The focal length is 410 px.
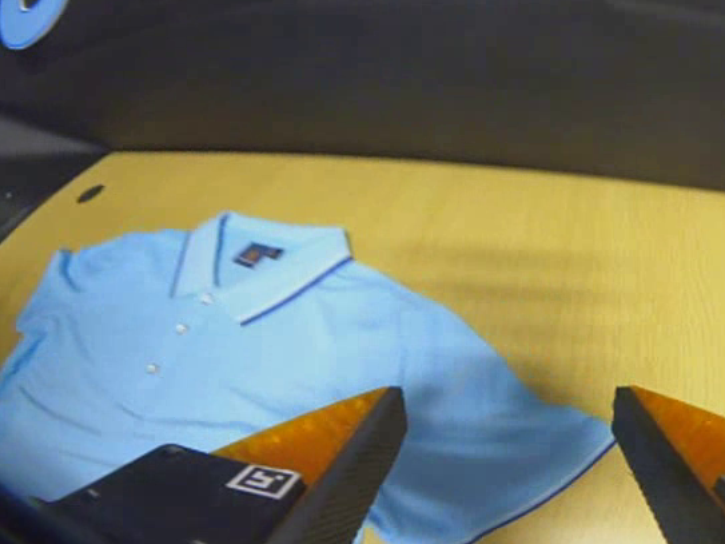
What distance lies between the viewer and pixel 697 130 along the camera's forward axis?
0.766ft

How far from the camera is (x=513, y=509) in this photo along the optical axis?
0.537 feet

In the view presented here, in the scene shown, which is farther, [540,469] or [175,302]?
[175,302]

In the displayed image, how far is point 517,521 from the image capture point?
0.157 m

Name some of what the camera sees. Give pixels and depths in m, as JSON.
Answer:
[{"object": "light blue shirt", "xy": [187, 338], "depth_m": 0.292}, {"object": "pale wood-grain table", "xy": [588, 243], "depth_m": 0.269}]

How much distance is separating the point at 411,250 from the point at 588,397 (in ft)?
0.570

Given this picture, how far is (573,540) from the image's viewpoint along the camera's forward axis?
0.457 ft

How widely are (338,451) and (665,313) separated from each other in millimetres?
232

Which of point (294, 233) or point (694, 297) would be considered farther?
point (294, 233)

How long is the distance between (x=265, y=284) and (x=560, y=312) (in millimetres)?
218

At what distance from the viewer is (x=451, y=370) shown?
0.234m

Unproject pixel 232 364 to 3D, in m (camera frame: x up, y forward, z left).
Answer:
(-0.073, 0.270, 0.099)

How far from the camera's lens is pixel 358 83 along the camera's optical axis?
33.3 centimetres

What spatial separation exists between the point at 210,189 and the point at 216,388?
27.4cm

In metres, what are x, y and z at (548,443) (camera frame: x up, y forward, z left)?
(-0.109, 0.184, -0.091)

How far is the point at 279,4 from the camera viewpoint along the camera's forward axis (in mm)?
269

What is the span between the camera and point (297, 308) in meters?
0.293
